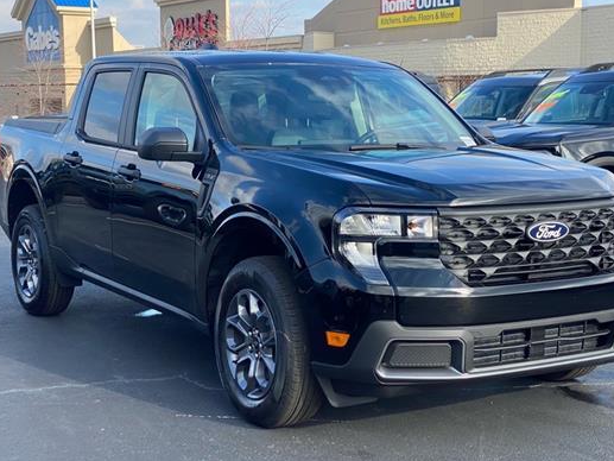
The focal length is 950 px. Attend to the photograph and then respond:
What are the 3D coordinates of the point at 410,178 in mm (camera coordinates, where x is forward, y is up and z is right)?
(4420, 241, 482)

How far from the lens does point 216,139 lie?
5.21 metres

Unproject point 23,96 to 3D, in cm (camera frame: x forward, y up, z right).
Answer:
(4387, 611, -1298)

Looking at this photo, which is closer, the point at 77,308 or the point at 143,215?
the point at 143,215

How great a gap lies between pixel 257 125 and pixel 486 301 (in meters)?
1.84

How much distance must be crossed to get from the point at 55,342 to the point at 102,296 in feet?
5.05

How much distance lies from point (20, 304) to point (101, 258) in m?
1.73

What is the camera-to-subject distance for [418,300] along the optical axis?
413 cm

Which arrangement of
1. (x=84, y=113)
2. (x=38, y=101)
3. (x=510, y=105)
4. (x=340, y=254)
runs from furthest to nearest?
(x=38, y=101) > (x=510, y=105) > (x=84, y=113) > (x=340, y=254)

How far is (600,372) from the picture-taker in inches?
223

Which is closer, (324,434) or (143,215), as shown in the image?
(324,434)

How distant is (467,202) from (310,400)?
4.04 feet

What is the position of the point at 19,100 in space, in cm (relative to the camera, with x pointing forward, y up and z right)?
(4517, 612, -1353)

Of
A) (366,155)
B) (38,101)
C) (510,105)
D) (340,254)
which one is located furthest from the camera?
(38,101)

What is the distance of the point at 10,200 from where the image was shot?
7.78 m

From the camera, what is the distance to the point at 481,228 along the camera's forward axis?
4.27 metres

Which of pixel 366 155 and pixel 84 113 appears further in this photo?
pixel 84 113

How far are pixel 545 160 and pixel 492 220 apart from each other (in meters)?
0.98

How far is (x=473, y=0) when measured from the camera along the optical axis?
37.5 meters

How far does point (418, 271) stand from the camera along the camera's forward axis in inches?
165

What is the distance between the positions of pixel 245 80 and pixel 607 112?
5949 mm

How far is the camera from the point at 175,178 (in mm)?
5415

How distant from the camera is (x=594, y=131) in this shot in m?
9.70
